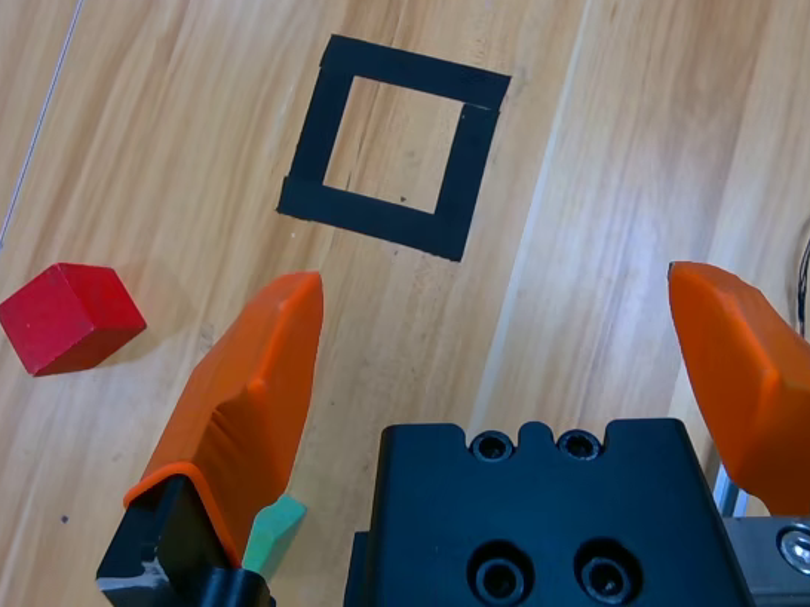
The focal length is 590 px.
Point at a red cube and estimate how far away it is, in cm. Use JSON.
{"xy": [73, 313], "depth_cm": 27.7}
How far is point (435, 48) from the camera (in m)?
0.314
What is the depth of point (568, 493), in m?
0.072
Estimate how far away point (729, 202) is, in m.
0.290
